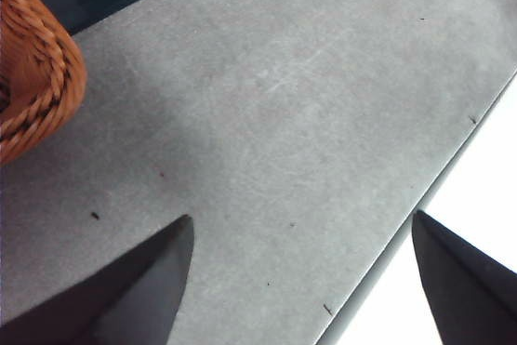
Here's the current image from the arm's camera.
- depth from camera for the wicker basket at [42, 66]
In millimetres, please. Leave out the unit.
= 203
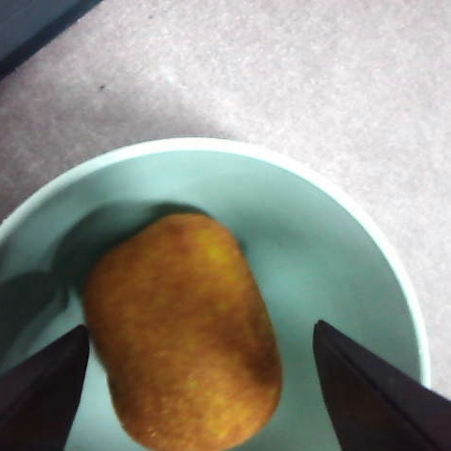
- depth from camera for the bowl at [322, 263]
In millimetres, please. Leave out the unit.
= 139
